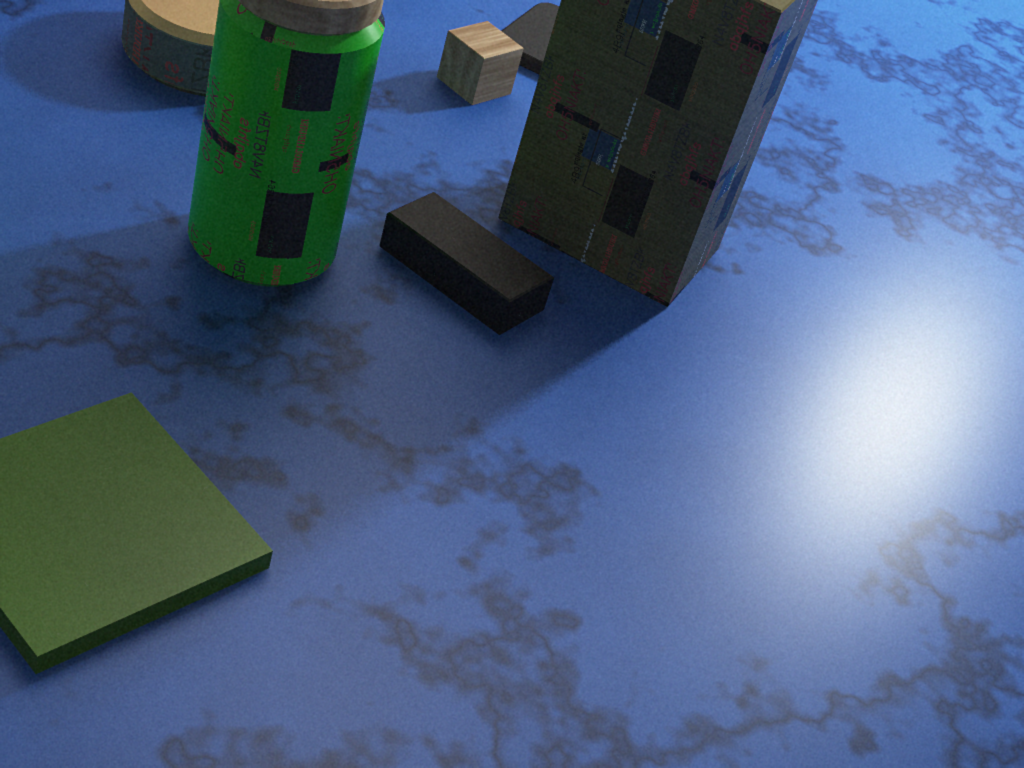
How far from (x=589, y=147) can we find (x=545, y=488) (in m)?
0.175

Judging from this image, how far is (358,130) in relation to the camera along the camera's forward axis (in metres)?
0.676

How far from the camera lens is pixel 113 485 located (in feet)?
1.937

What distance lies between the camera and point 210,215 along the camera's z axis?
0.690 m

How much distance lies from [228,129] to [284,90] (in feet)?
0.113

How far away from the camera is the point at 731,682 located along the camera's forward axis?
603mm

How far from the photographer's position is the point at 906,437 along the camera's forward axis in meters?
0.739

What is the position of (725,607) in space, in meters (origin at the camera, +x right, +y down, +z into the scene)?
(0.082, 0.086, 0.632)

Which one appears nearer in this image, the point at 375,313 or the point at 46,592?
the point at 46,592

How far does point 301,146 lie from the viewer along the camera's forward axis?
2.159 ft

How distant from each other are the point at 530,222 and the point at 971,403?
0.225 meters

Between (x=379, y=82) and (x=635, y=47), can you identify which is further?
(x=379, y=82)

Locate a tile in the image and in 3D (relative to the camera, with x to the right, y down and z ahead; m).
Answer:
(108, 531), at (-0.141, 0.052, 0.574)

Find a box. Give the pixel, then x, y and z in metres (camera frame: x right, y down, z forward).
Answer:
(466,262), at (-0.020, -0.054, 0.723)

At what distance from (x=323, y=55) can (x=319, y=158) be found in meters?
0.049

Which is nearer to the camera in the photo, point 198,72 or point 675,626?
point 675,626

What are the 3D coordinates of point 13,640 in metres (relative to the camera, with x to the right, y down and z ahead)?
(-0.164, 0.084, 0.539)

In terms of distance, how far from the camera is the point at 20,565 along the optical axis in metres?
0.553

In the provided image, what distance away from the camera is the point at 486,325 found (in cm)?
72.5
